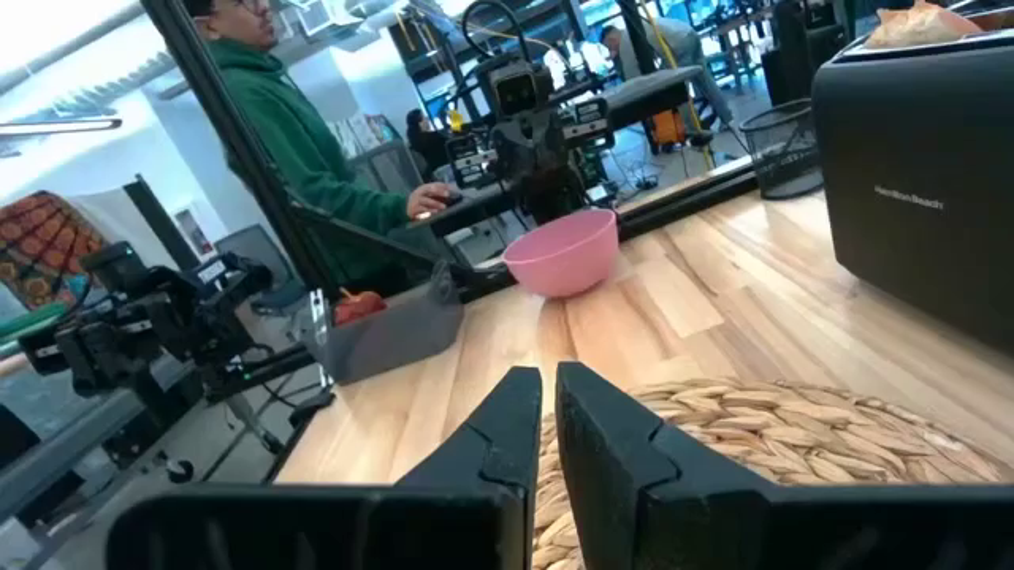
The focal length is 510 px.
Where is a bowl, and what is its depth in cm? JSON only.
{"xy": [561, 258], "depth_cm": 59.9}
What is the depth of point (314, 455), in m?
0.54
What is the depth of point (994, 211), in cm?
24.7
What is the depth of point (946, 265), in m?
0.30
